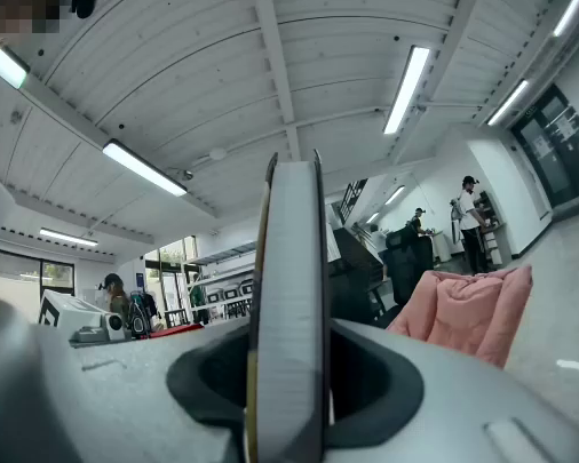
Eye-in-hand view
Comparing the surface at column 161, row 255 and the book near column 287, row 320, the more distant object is the surface at column 161, row 255.
